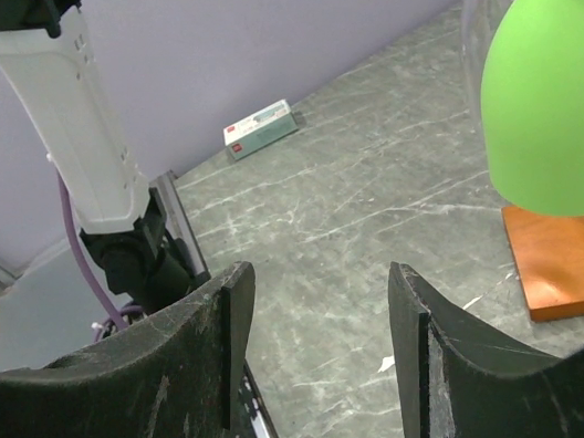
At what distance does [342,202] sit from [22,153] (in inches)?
18.43

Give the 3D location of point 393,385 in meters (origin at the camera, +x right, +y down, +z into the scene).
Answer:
(0.085, 0.140, 0.397)

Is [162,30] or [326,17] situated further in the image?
[326,17]

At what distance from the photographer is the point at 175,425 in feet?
0.267

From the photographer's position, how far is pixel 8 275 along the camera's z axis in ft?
2.553

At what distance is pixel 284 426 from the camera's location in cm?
41.7

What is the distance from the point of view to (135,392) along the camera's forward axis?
2.60 inches

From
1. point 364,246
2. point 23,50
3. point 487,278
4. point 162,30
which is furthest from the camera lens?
point 162,30

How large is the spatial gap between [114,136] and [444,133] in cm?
38.5

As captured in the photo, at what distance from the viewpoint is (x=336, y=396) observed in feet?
1.359

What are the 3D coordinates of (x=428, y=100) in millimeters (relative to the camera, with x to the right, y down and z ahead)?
(192, -167, 657)

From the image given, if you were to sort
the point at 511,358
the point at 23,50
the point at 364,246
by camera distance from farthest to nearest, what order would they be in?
the point at 364,246
the point at 23,50
the point at 511,358

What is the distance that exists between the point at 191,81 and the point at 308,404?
530mm

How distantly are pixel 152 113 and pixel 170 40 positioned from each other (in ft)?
0.373

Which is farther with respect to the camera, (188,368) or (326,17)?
(326,17)

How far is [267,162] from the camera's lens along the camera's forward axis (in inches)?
28.39

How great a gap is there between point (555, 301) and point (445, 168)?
226mm

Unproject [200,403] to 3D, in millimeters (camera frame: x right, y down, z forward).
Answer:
(-17, 36, 95)

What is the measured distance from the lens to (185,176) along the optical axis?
2.614 ft

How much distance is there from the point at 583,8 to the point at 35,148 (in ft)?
2.383

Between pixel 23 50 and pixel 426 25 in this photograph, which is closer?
pixel 23 50

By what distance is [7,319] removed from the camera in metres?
0.717

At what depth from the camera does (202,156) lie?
0.825 metres
